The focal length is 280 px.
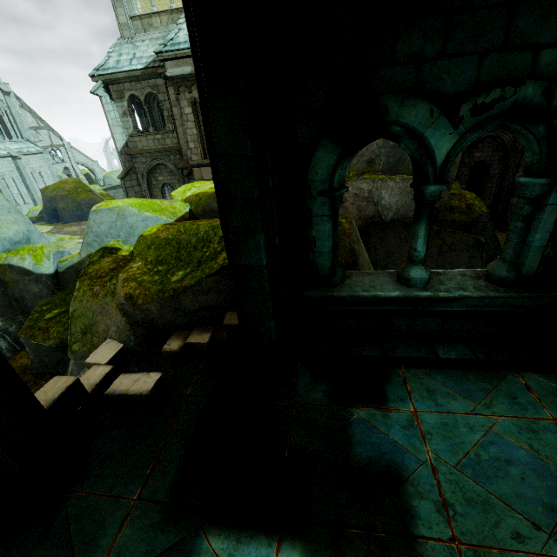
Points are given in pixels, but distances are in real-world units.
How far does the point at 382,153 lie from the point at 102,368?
8.90 metres

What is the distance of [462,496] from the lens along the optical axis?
231cm

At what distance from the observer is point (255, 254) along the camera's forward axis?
9.32ft

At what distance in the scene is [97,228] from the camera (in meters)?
6.16

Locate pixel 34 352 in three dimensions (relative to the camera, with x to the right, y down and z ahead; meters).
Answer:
(-4.58, 1.38, 5.22)

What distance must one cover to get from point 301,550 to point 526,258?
140 inches

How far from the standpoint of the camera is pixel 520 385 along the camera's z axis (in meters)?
3.19

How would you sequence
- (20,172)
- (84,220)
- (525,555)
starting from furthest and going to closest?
(20,172)
(84,220)
(525,555)

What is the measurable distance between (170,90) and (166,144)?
264cm

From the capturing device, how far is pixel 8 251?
636cm

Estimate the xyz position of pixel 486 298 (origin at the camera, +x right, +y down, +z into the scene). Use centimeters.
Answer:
(234, 22, 313)

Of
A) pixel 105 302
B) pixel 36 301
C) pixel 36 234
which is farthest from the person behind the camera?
pixel 36 234

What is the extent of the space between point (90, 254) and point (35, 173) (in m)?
38.8

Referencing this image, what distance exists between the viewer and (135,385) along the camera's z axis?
3.38 m

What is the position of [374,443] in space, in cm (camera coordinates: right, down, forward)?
(95, 163, 275)

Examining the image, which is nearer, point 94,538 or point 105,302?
point 94,538

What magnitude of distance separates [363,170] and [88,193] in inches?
1040

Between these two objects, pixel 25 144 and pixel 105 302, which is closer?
pixel 105 302

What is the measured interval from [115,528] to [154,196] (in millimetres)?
17813

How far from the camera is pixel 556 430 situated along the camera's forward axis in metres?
2.71

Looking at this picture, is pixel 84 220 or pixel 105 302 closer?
pixel 105 302

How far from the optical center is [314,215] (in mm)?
3164

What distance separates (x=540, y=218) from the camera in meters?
2.86
